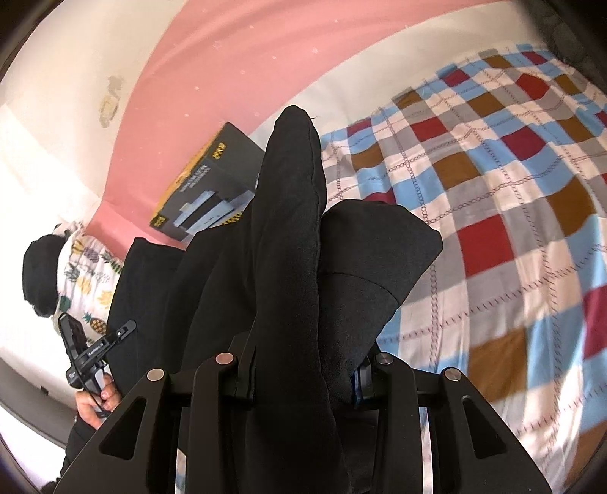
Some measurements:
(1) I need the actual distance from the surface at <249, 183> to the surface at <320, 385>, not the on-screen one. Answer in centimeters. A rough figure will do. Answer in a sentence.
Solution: Measured in 3D, the distance from the surface at <249, 183> to the surface at <320, 385> is 54 cm.
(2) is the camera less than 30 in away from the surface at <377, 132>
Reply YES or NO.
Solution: YES.
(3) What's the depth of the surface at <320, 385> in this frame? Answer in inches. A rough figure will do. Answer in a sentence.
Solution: Looking through the camera, the surface at <320, 385> is about 3 in away.
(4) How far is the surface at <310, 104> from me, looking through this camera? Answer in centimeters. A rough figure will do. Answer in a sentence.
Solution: Seen from the camera, the surface at <310, 104> lies at a depth of 54 cm.
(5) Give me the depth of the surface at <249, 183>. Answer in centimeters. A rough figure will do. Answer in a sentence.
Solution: From the lens, the surface at <249, 183> is about 55 cm away.
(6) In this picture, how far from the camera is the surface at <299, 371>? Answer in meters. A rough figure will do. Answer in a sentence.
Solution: The distance between the lens and the surface at <299, 371> is 0.07 m.
